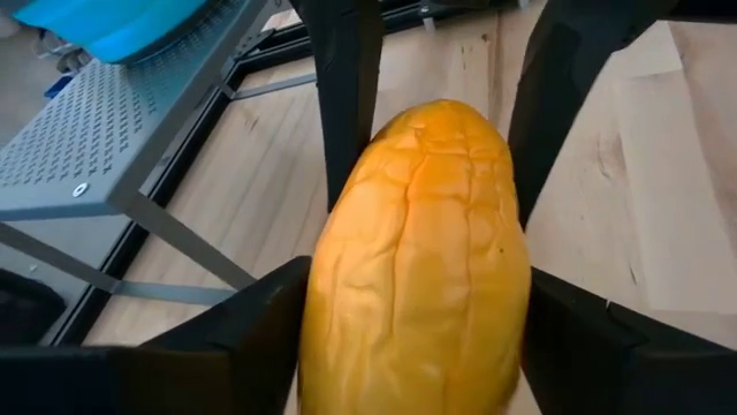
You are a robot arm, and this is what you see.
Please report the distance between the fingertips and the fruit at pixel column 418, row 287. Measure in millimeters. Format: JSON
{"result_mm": 40}

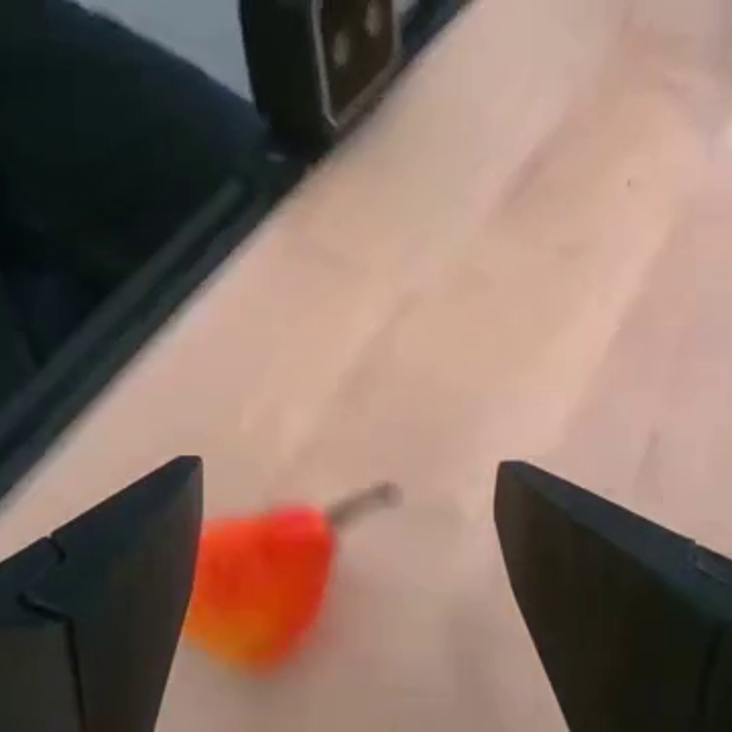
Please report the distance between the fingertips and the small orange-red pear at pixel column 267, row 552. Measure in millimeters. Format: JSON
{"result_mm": 38}

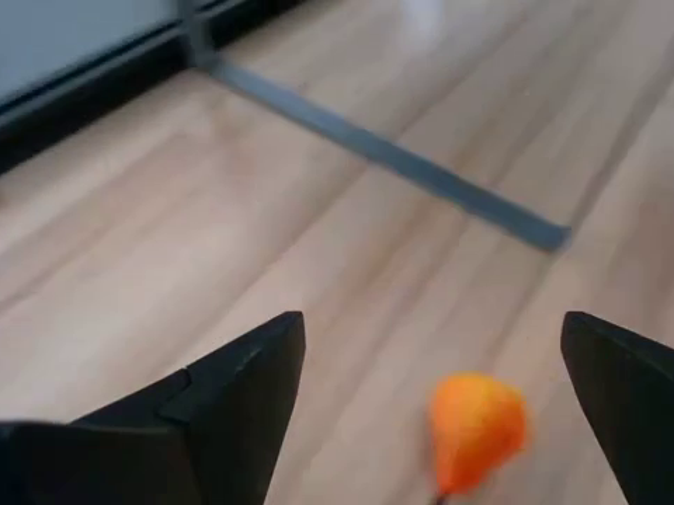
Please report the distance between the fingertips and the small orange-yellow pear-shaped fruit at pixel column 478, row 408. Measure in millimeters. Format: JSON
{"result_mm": 32}

